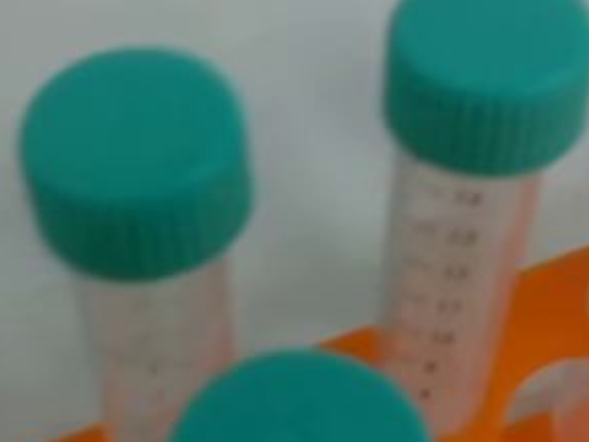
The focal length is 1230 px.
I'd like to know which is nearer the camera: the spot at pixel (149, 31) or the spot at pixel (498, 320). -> spot at pixel (498, 320)
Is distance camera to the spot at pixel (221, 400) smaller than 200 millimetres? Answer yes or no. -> yes
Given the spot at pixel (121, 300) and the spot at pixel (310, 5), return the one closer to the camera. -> spot at pixel (121, 300)
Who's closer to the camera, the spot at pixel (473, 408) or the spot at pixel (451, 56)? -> spot at pixel (451, 56)
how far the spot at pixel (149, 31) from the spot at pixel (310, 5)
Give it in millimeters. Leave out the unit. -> 43
